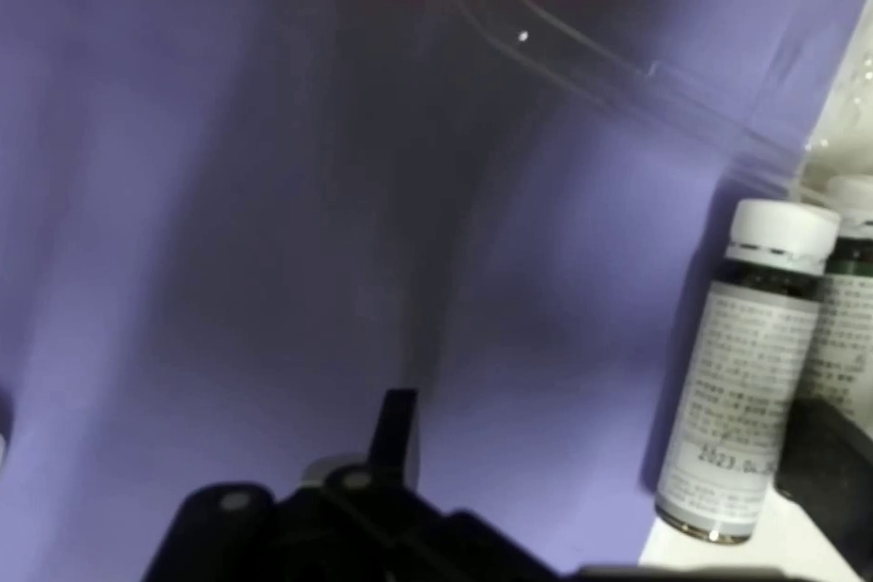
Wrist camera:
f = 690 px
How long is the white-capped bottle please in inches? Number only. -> 3.2
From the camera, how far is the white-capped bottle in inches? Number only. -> 6.3
